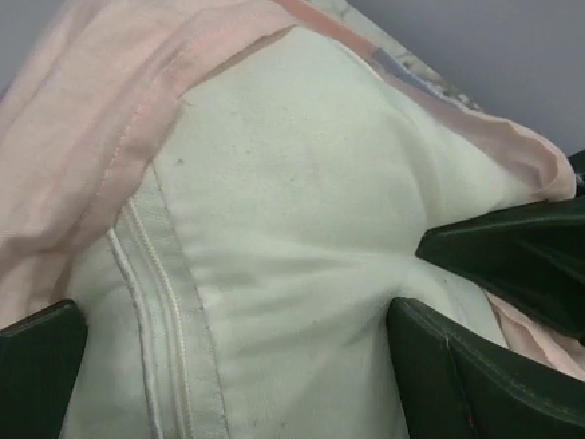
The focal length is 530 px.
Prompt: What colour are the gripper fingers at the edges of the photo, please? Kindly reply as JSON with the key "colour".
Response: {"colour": "black"}

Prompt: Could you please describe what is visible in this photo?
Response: A pale, soft item that looks like a pillow fills the middle of the view, with a seam and what looks like a zip running down its left side. Pink fabric lies around its upper left and right edges, and dark gripper fingers reach in from both sides. The background is a plain grey.

Prompt: Let me know the depth of the spot at pixel x=283, y=209. Report lengths in cm. Round it.
Response: 14 cm

Prompt: what is distance of the spot at pixel x=40, y=315 to the camera
Report lengths in cm. Round it.
Response: 12 cm

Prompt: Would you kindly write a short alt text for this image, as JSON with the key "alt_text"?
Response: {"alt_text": "Close-up of a pale, pillow-like item partly surrounded by pink fabric, with dark gripper fingers on both sides"}

Prompt: What's the distance to the bare pillow at x=296, y=252 from the camera position, in cm? Round it.
Response: 14 cm

